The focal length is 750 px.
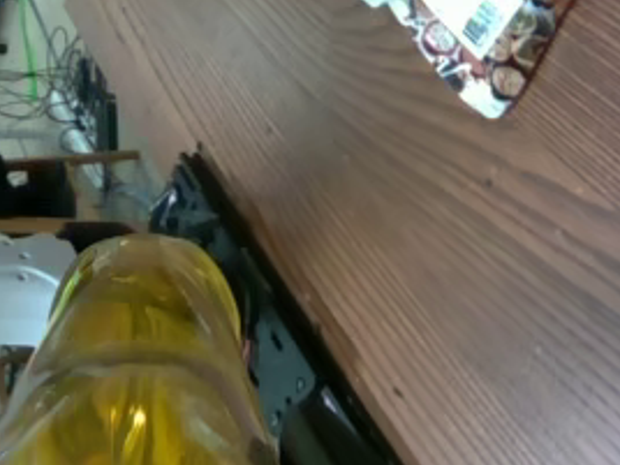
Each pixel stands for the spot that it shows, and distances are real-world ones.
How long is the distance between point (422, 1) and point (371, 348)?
0.218 meters

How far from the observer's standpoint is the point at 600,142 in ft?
1.293

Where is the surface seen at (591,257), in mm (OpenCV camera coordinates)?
(130, 11, 399)

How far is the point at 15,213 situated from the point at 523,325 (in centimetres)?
212.7

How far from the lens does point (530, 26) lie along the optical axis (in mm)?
397

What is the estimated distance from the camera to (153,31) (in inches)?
28.95

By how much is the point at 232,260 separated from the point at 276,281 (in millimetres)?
39

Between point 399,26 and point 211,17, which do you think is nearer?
point 399,26

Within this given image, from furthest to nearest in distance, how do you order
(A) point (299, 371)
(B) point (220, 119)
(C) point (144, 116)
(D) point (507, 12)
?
1. (C) point (144, 116)
2. (B) point (220, 119)
3. (A) point (299, 371)
4. (D) point (507, 12)

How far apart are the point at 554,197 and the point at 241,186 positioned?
0.270 meters

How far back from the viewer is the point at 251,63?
1.997ft

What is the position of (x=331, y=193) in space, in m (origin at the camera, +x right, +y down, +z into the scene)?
(0.013, -0.028, 0.537)

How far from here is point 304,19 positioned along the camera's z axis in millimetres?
557

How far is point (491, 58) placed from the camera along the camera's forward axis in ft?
1.336

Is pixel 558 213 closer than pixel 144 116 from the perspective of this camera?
Yes

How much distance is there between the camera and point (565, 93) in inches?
16.00

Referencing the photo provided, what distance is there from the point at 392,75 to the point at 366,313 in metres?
0.154

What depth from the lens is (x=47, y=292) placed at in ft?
1.485

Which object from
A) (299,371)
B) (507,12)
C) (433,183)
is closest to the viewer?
(507,12)

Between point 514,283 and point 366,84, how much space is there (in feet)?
0.534

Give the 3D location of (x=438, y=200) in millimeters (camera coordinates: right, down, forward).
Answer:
(72, -20, 467)

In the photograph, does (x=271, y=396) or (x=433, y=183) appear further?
(x=271, y=396)

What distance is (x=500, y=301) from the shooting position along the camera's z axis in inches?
17.15
